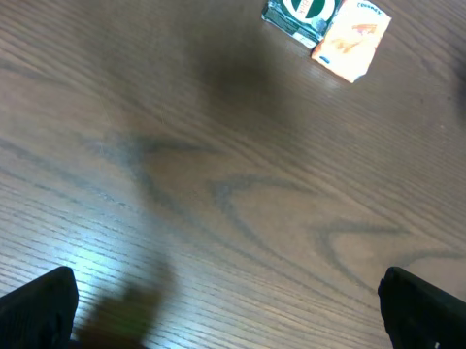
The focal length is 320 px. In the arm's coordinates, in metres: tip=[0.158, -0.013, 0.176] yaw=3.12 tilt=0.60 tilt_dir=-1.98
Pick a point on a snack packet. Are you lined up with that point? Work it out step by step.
Snack packet: pixel (345, 51)
Where the gripper would land if it went straight down: (170, 232)
Error right in the picture: about 0.156 m
Error up in the picture: about 0.170 m
Picture right, in the arm's axes = (cos(yaw), sin(yaw)) = (cos(3.12), sin(3.12)) = (-1.000, 0.022)
Picture up, in the arm's axes = (-sin(yaw), cos(yaw)) = (-0.022, -1.000)
Move = error right * picture right + error up * picture up = 0.156 * (-1.000, 0.022) + 0.170 * (-0.022, -1.000) = (-0.160, -0.167) m
Goal = tip + move = (0.158, -0.013) + (-0.160, -0.167) = (-0.002, -0.180) m
Length of the move = sqrt((-0.160)^2 + (-0.167)^2) = 0.231 m
Lined up (within 0.02 m)? 0.231 >= 0.02, so no
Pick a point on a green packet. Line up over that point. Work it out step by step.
Green packet: pixel (302, 17)
Where the gripper would land if it went straight down: (170, 232)
Error right in the picture: about 0.113 m
Error up in the picture: about 0.198 m
Picture right, in the arm's axes = (cos(yaw), sin(yaw)) = (cos(3.12), sin(3.12)) = (-1.000, 0.022)
Picture up, in the arm's axes = (-sin(yaw), cos(yaw)) = (-0.022, -1.000)
Move = error right * picture right + error up * picture up = 0.113 * (-1.000, 0.022) + 0.198 * (-0.022, -1.000) = (-0.117, -0.196) m
Goal = tip + move = (0.158, -0.013) + (-0.117, -0.196) = (0.041, -0.209) m
Length of the move = sqrt((-0.117)^2 + (-0.196)^2) = 0.228 m
Lined up before the move (within 0.02 m)? 0.228 >= 0.02, so no
